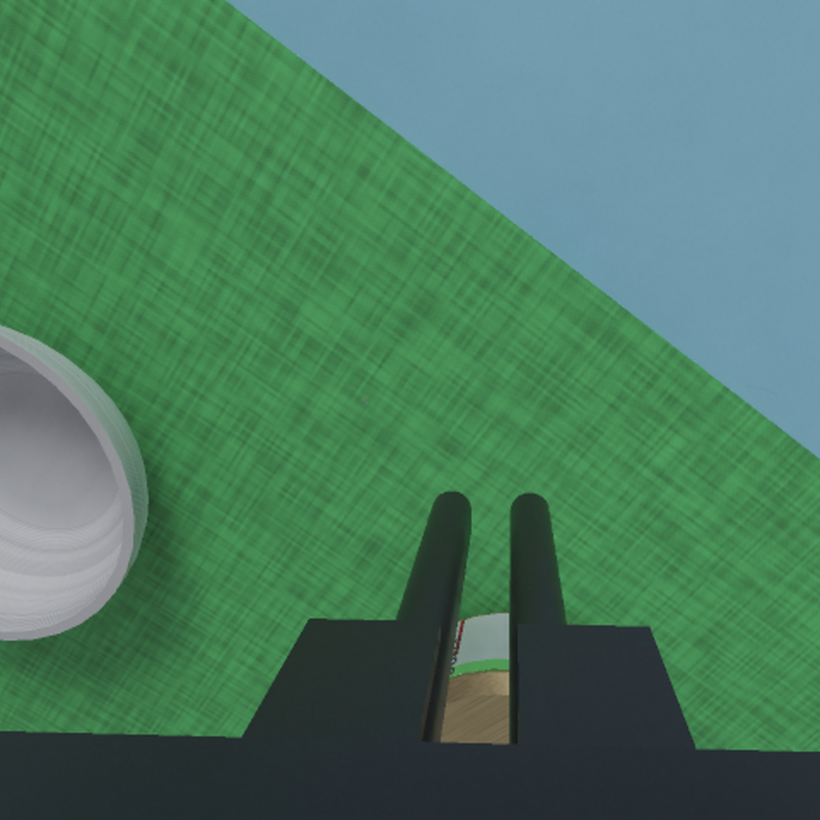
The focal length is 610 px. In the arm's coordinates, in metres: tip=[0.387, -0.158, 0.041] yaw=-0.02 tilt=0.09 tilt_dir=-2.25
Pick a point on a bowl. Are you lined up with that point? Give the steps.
Bowl: at (38, 487)
Going straight down, the gripper lands at: (501, 461)
Error right in the picture ≈ -0.145 m
Error up in the picture ≈ -0.014 m
Picture right, in the arm's axes = (cos(yaw), sin(yaw)) = (cos(-0.02), sin(-0.02)) = (1.000, -0.020)
Picture up, in the arm's axes = (-sin(yaw), cos(yaw)) = (0.020, 1.000)
Move = error right × picture right + error up × picture up = -0.145 × (1.000, -0.020) + (-0.014) × (0.020, 1.000) = (-0.145, -0.011) m
Target = tip + move = (0.387, -0.158) + (-0.145, -0.011) = (0.242, -0.169) m
Length of the move = √((-0.145)² + (-0.011)²) = 0.145 m
Lined up (within 0.02 m)? 0.145 ≥ 0.02, so no
